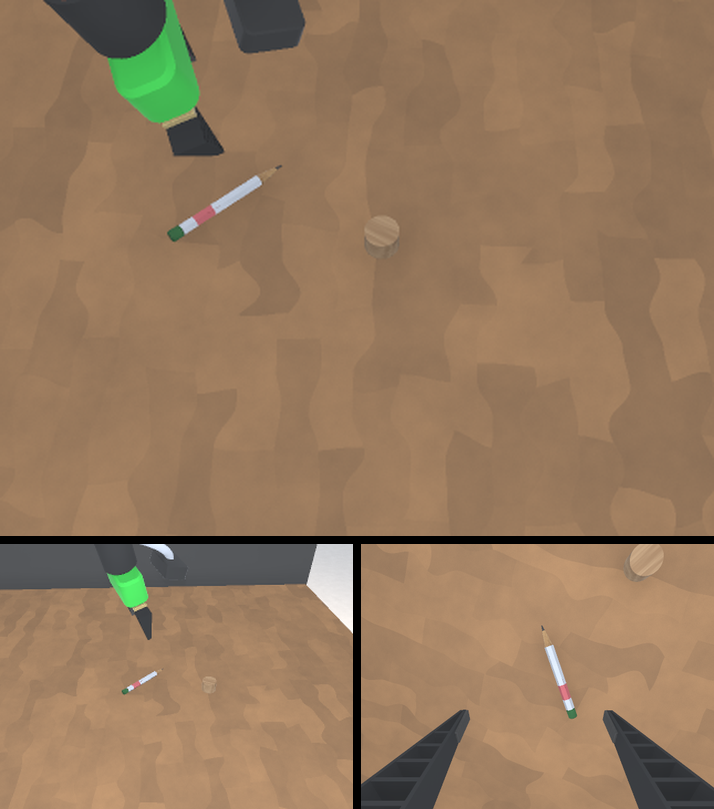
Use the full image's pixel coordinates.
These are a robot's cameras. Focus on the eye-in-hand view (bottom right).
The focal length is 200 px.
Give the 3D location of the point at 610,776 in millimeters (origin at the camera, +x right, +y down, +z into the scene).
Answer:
(94, 129, 259)

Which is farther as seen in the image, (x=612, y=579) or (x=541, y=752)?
(x=541, y=752)

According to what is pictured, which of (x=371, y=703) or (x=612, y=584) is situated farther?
(x=371, y=703)

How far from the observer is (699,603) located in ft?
0.666

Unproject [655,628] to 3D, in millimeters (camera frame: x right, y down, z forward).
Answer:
(125, -51, 214)

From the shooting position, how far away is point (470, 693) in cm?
26.3

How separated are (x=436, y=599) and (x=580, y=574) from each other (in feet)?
0.560

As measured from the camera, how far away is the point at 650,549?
0.181 meters

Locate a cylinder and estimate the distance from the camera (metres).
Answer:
(643, 562), 0.184 metres

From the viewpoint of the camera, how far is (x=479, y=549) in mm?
223

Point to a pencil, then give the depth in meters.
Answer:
(559, 675), 0.230 meters

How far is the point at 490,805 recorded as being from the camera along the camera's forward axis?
0.298 metres

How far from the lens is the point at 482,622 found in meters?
0.241

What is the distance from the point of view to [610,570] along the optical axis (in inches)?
8.21

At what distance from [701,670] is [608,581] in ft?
0.453

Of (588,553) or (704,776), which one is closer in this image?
(588,553)

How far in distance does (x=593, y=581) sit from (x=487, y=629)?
130 mm

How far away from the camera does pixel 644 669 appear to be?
0.224 metres

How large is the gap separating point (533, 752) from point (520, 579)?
21.5 centimetres
